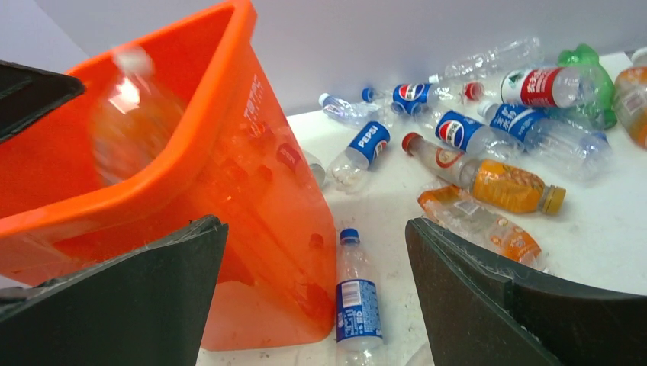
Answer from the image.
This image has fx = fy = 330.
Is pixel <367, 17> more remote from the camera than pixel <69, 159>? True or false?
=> true
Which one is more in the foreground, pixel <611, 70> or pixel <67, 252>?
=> pixel <67, 252>
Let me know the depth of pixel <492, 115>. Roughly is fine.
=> 57 centimetres
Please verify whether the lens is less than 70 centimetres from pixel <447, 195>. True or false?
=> true
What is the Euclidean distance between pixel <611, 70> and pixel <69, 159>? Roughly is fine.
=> 90 centimetres
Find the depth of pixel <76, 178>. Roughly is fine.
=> 41 centimetres
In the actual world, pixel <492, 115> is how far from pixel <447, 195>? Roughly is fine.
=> 18 centimetres
